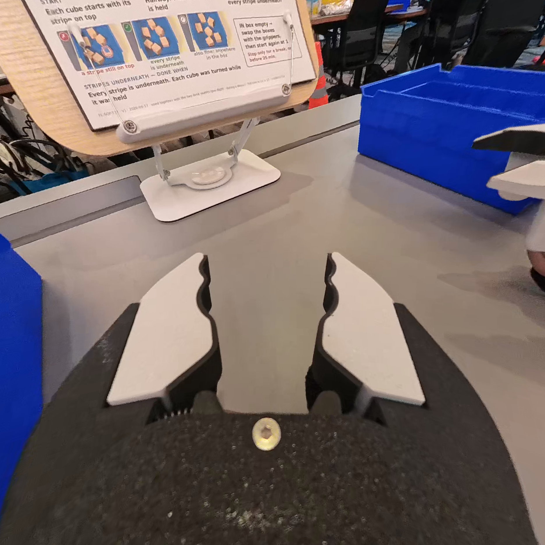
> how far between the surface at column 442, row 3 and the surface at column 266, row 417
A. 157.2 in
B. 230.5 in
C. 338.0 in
A
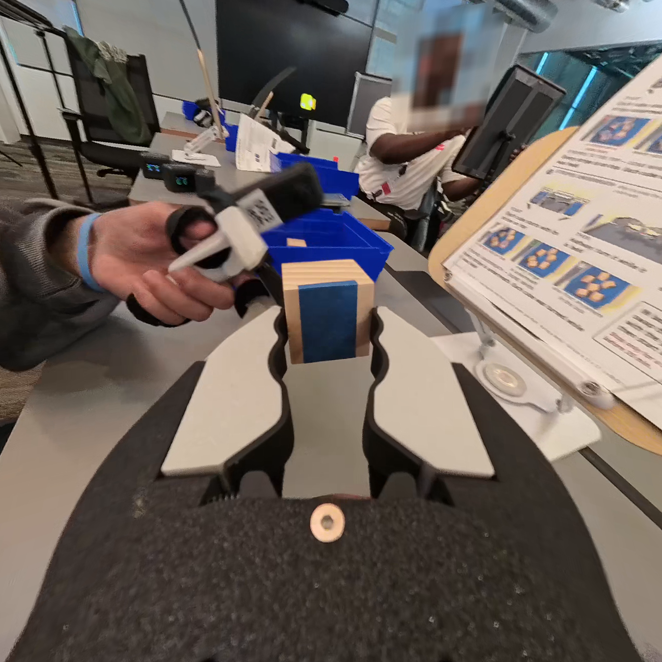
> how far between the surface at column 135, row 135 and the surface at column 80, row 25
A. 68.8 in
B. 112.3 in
B
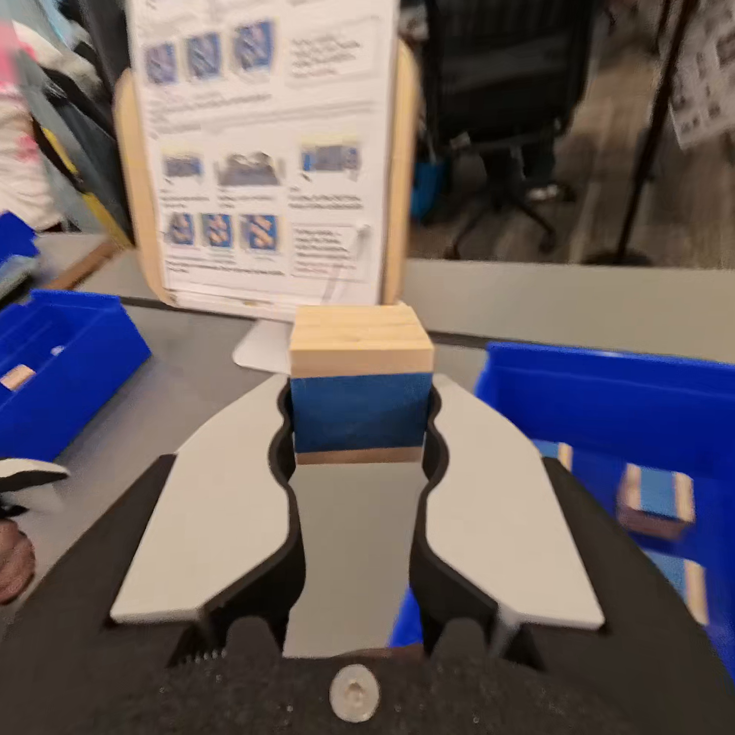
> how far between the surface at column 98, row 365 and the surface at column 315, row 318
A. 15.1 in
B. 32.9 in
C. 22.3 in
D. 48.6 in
C
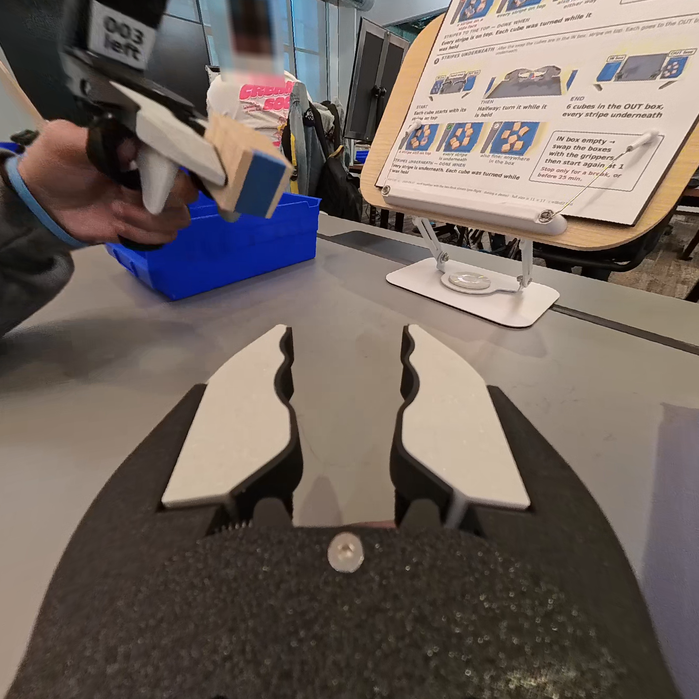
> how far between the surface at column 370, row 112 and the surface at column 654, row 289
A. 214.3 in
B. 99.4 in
B
